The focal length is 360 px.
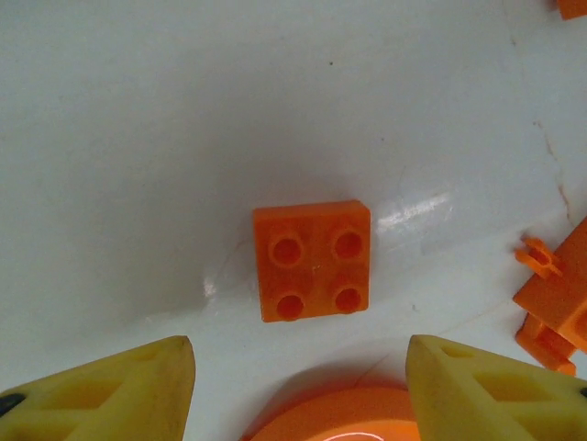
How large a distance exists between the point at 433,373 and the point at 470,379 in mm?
11

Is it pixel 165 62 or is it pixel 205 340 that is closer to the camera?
pixel 165 62

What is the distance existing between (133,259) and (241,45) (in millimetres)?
64

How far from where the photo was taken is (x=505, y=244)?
11.7 centimetres

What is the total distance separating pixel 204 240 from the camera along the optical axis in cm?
10.2

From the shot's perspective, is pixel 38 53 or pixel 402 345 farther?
pixel 402 345

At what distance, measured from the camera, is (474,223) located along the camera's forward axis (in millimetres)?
113

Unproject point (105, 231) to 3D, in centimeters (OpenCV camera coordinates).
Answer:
(-5.1, 0.3, 9.7)

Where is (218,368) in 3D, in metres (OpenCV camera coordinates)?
(-0.024, 0.048, 0.116)

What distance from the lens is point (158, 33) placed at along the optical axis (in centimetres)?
8.5

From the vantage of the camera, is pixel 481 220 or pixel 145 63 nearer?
pixel 145 63

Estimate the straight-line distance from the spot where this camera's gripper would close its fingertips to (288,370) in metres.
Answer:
0.031

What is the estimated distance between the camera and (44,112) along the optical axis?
8.6 cm

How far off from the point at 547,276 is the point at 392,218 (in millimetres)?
58

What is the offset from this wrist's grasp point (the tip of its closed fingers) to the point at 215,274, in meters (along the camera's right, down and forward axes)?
(-0.025, -0.019, 0.012)

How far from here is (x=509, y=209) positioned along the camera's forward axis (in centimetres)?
11.4

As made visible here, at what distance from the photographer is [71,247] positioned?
0.097m

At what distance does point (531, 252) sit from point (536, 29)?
0.215ft

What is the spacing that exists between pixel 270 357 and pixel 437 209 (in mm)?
71

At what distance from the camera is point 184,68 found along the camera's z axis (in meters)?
0.088

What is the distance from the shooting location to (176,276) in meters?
0.104

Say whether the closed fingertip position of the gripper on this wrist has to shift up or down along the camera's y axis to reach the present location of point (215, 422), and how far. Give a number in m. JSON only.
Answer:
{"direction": "down", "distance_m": 0.034}

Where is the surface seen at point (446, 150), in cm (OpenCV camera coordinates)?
(4.4, -2.0, 10.4)

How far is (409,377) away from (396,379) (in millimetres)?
41

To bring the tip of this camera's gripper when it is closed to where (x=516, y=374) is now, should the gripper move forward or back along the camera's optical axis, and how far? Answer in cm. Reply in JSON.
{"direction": "back", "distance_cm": 2.4}
